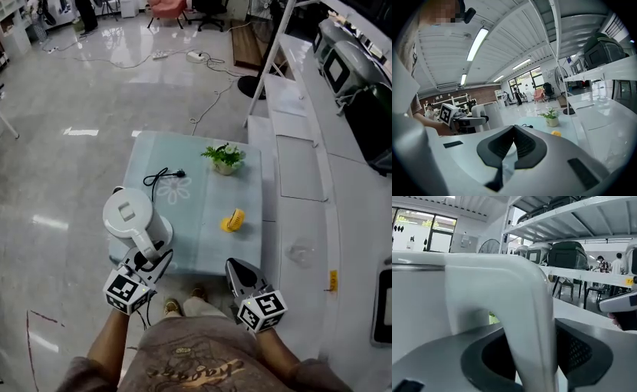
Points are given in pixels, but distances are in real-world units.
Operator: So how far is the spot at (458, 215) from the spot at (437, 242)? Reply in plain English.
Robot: 125 cm
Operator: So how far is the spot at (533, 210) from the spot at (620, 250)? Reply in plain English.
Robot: 603 cm
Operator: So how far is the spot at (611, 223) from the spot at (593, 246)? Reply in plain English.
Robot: 595 cm
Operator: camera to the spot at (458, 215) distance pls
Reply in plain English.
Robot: It's about 308 cm away.
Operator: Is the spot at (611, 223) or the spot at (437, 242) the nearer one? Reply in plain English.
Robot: The spot at (611, 223) is closer.
